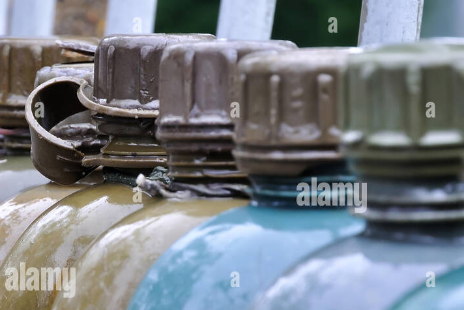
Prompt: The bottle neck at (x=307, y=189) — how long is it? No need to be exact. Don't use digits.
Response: Three centimetres.

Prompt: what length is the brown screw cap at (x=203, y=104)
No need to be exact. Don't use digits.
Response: Five centimetres.

